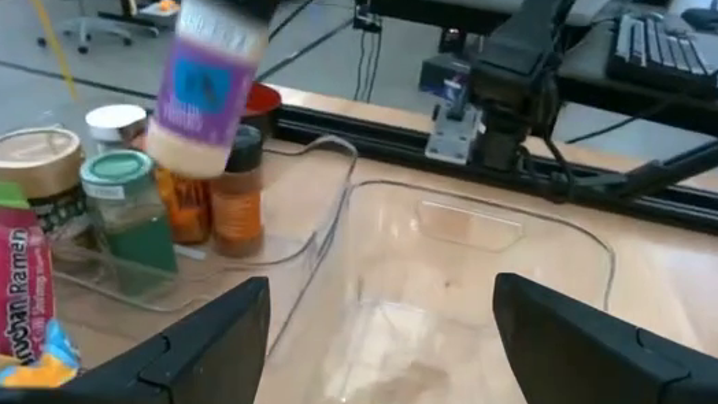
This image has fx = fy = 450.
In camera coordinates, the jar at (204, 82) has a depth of 8 inches.
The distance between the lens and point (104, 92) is 107 inches.
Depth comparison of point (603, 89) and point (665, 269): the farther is point (603, 89).
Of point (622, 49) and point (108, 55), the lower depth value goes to point (622, 49).
